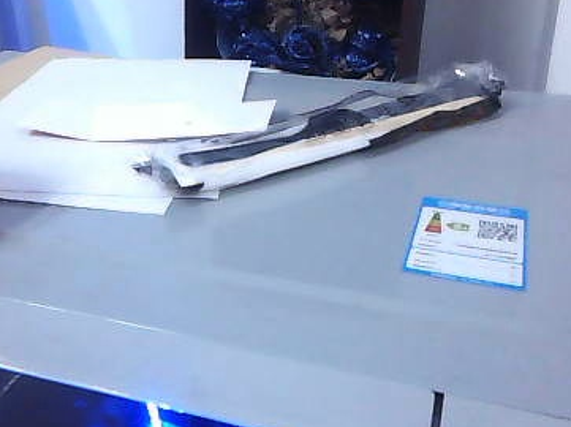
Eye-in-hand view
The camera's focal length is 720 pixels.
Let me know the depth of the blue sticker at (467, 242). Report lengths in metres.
around 0.303 metres
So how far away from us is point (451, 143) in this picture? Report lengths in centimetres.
around 38.9 centimetres
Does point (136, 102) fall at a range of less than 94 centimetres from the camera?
yes
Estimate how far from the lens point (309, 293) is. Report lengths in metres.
around 0.271 metres
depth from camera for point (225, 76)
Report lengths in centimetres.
around 48.0 centimetres
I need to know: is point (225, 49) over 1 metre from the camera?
no
